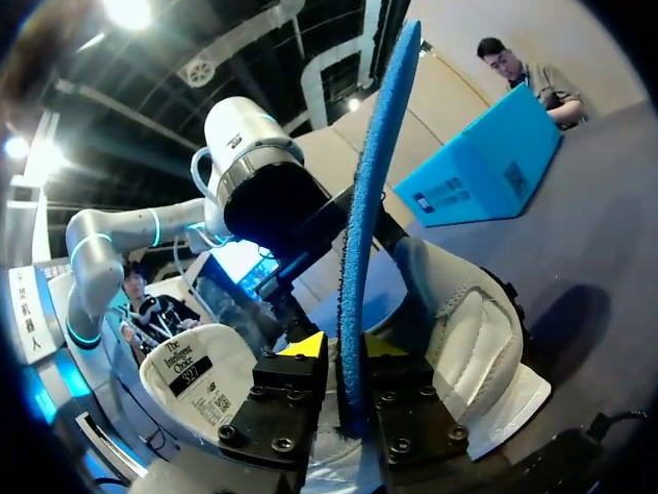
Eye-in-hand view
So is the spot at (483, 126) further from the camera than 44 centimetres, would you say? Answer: No
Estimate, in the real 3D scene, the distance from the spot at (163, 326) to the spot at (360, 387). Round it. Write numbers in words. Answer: One hundred twenty-five centimetres
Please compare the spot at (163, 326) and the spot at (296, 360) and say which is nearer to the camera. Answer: The spot at (296, 360)
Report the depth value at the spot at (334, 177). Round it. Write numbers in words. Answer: One hundred ninety-three centimetres
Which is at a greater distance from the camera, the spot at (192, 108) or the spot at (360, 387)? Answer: The spot at (192, 108)
